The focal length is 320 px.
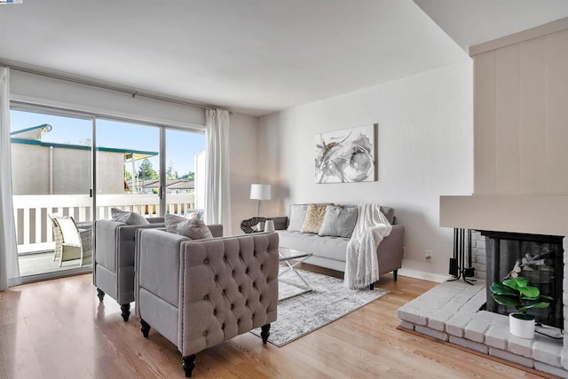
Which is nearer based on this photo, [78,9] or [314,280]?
[78,9]

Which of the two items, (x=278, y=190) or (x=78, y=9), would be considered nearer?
(x=78, y=9)

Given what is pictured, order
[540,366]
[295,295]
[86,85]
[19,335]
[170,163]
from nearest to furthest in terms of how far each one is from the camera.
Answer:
[540,366] < [19,335] < [295,295] < [86,85] < [170,163]

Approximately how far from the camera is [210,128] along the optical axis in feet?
17.5

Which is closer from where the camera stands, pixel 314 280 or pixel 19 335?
pixel 19 335

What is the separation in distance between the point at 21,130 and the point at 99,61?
4.54 feet

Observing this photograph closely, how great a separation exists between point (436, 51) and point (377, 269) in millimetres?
2344

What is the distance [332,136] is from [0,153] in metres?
4.10

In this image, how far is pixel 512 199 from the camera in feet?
7.09

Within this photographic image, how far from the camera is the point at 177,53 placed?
328cm

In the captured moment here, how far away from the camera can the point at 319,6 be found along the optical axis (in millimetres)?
2441

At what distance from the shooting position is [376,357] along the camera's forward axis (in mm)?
2051

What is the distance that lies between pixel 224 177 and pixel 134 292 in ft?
10.5

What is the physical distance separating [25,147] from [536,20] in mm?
5167

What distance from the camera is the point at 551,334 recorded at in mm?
2055

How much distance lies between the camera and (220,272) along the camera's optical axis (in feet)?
6.32

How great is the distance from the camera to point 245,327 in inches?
81.7

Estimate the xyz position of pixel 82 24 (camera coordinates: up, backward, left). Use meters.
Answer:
(1.41, -2.71, 1.73)

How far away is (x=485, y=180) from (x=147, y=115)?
4352 mm

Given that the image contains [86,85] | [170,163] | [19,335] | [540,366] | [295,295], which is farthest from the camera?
[170,163]

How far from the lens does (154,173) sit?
491 centimetres

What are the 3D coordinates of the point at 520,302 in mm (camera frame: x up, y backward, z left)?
(-759, -2127, -1593)

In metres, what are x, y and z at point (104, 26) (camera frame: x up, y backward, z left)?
(1.41, -2.72, 1.55)
